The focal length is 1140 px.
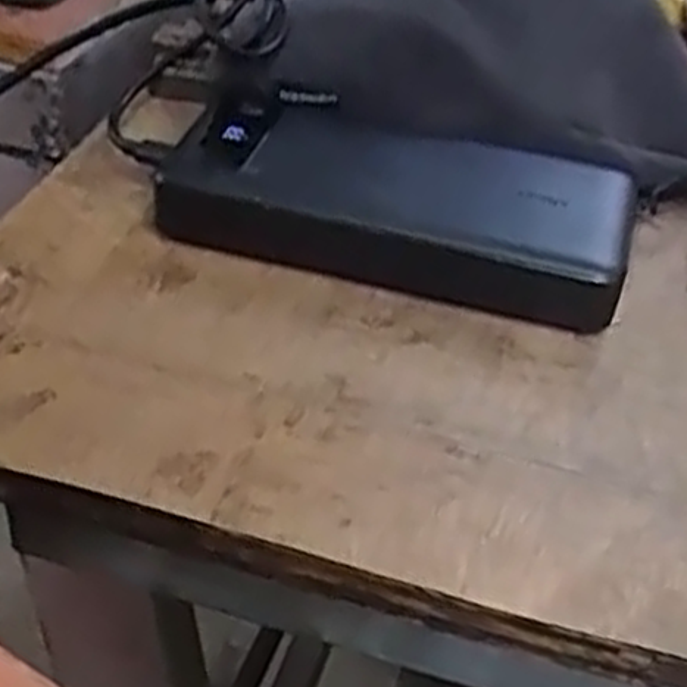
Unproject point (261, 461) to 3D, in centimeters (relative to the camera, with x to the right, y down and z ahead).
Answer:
(-2.2, 3.2, 30.7)

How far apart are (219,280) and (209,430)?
69 millimetres

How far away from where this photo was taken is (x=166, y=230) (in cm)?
38.7

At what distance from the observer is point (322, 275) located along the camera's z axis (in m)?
0.377

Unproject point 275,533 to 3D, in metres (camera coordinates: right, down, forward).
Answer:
(-0.017, 0.048, 0.285)

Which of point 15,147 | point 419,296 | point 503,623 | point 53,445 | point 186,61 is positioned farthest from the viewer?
point 15,147

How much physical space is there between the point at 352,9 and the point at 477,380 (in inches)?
6.43

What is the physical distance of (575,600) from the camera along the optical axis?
0.901ft

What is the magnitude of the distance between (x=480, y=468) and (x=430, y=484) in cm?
1.6

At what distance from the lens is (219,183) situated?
1.230 feet

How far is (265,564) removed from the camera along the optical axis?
0.288 m

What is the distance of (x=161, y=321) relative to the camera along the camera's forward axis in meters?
0.352

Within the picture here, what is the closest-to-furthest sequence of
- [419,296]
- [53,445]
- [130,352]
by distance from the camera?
1. [53,445]
2. [130,352]
3. [419,296]

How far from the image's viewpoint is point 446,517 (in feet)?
0.975

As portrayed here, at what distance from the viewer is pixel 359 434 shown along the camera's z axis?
0.320m

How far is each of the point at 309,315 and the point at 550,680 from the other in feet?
0.434

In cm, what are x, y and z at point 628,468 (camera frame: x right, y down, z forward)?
(8.0, 3.5, 31.5)

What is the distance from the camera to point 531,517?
30.0 centimetres

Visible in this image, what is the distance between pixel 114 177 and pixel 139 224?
0.107 ft

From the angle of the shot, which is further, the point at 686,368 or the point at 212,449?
the point at 686,368

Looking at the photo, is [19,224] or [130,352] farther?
[19,224]

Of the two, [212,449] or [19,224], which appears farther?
[19,224]

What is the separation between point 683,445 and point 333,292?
4.76 inches
